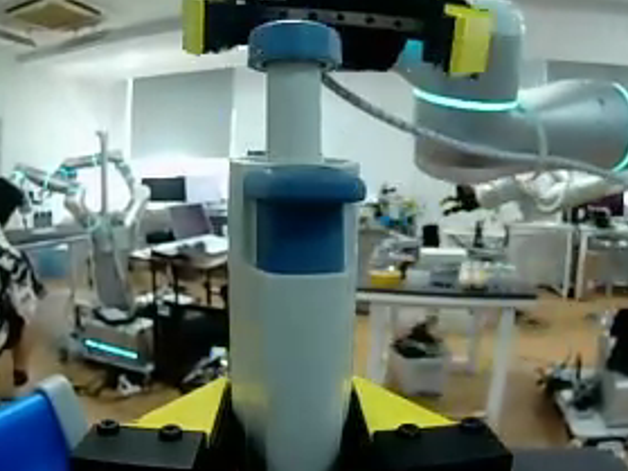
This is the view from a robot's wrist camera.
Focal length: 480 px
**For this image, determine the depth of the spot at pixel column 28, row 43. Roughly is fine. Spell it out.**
three hundred seventy-two centimetres

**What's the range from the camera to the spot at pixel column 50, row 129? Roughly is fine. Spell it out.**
four hundred ninety-two centimetres

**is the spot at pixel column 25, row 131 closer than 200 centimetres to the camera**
no

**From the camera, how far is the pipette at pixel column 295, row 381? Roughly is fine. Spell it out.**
eight centimetres

